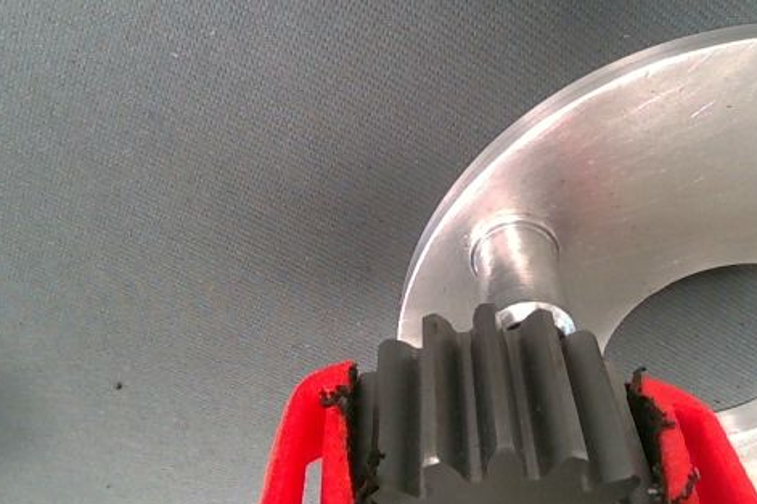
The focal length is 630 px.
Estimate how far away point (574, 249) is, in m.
0.120
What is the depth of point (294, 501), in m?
0.073
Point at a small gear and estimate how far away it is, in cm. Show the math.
Position in the image: (499, 438)
Endpoints: (375, 477), (636, 441)
Apparent span = sqrt((636 - 375)^2 + (477 - 441)^2) = 263 px
Actual span: about 3.2 cm
Distance = focal length * actual span / apparent span = 630 * 3.2 / 263 = 7.7 cm
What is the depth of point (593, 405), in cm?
7.9
